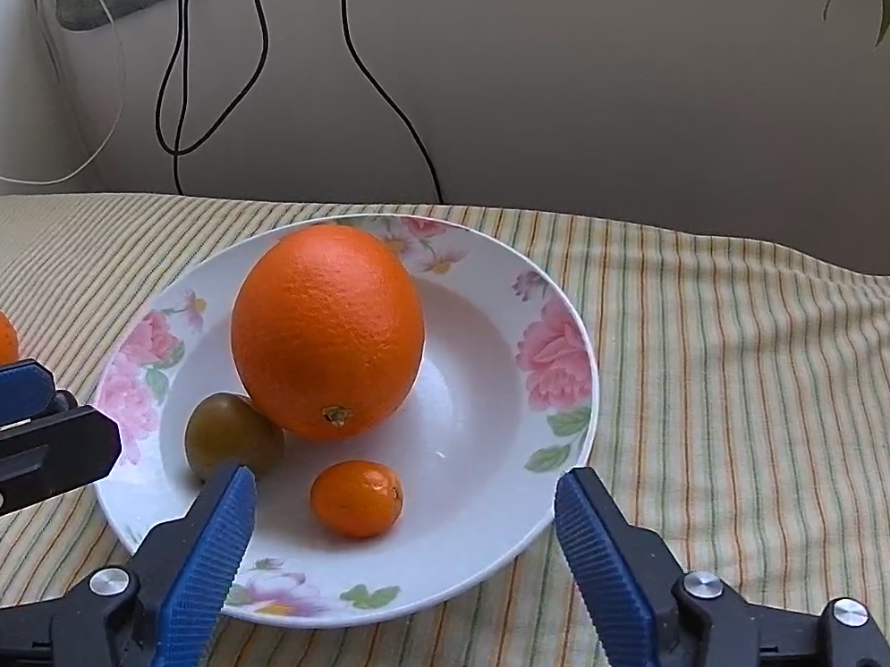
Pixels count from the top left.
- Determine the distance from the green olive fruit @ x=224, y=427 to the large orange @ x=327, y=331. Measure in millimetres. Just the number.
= 50
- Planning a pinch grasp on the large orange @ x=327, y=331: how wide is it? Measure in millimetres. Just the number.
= 63
